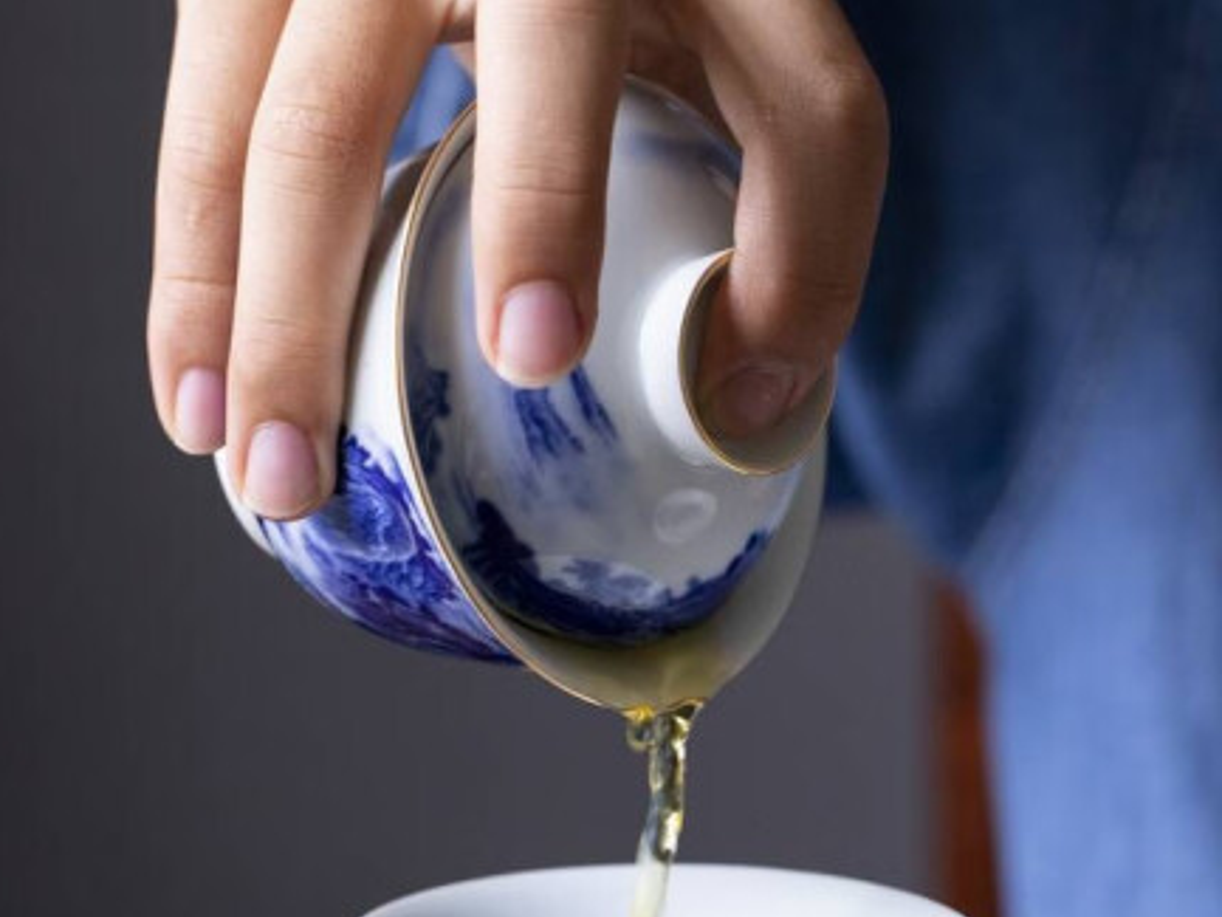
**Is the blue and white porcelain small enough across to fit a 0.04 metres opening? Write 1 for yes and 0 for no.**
0

